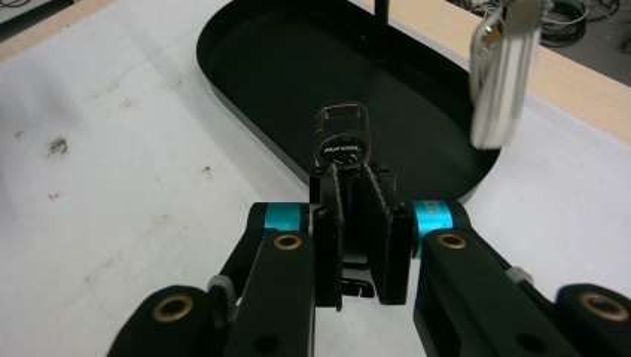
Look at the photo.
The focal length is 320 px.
**Work out how far the small dark key fob at pixel <341, 139> is from the black tray at pixel <246, 67>. Use centimetres. Reply in plain English.**
The black tray at pixel <246, 67> lies at a distance from the small dark key fob at pixel <341, 139> of about 22.8 centimeters.

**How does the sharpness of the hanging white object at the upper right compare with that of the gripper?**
The hanging white object looks blurrier than the gripper.

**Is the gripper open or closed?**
Closed

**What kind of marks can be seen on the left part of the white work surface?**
It has scattered dark smudges and a few small reddish specks.

**Depth reading at the small dark key fob at pixel <341, 139>? Use centimetres. Reply in plain English.**
The camera is separated from the small dark key fob at pixel <341, 139> by 13.3 centimeters.

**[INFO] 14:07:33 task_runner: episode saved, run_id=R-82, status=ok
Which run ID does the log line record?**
R-82

